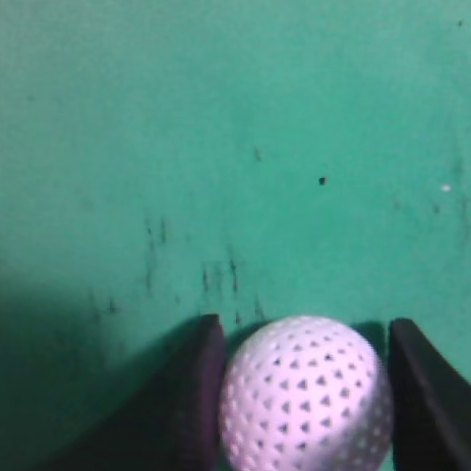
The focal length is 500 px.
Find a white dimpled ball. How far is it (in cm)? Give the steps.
Position in the image: (308, 402)
Opposite edges: (222, 393), (391, 393)
Size in the image = 391 − 222 = 169 px
True size ≈ 3.5 cm
Depth = focal length × true size ÷ size in the image = 500 × 3.5 ÷ 169 = 10.4 cm
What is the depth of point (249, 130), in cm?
12.2
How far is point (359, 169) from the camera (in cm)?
12.5
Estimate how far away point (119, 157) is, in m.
0.123
